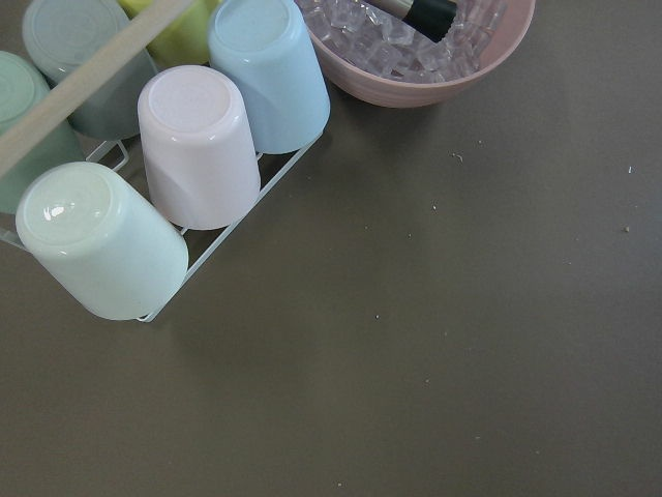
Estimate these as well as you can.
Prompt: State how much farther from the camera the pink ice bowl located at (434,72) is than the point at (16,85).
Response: 0.146m

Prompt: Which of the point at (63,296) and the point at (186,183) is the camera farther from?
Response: The point at (63,296)

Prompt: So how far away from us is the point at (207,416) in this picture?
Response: 0.376m

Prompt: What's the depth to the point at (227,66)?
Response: 0.277m

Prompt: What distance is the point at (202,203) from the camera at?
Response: 0.295m

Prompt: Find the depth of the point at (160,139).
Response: 0.257m

